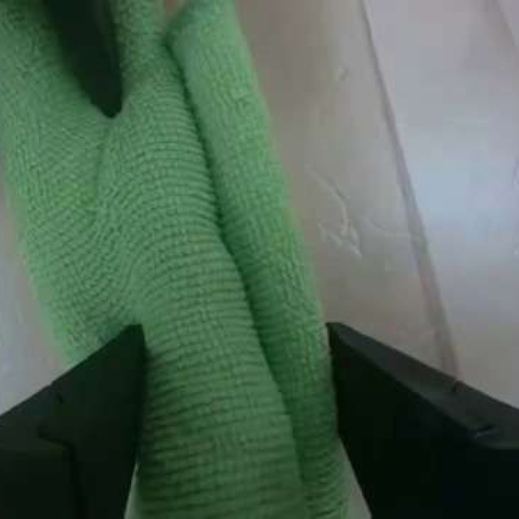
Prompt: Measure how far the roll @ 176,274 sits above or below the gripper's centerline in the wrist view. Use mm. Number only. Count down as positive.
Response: -20

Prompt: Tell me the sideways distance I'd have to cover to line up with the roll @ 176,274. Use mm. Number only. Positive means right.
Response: -13

